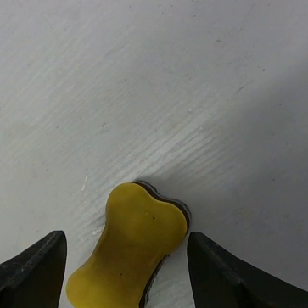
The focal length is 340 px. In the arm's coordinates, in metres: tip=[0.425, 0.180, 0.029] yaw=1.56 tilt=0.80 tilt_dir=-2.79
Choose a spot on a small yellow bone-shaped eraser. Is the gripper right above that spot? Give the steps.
Small yellow bone-shaped eraser: at (127, 255)
Where the gripper would land: (123, 233)
Offset right in the picture ~ 0.002 m
Offset up in the picture ~ -0.010 m
Picture right, in the arm's axes = (cos(yaw), sin(yaw)) = (cos(1.56), sin(1.56)) = (0.011, 1.000)
Picture up, in the arm's axes = (-sin(yaw), cos(yaw)) = (-1.000, 0.011)
Move = offset right * picture right + offset up * picture up = 0.002 * (0.011, 1.000) + (-0.010) * (-1.000, 0.011) = (0.010, 0.002) m
New position = tip + move = (0.425, 0.180) + (0.010, 0.002) = (0.435, 0.182) m
Distance to move = sqrt(0.010**2 + 0.002**2) = 0.010 m
Lined up (within 0.02 m)? 0.010 < 0.02, so yes
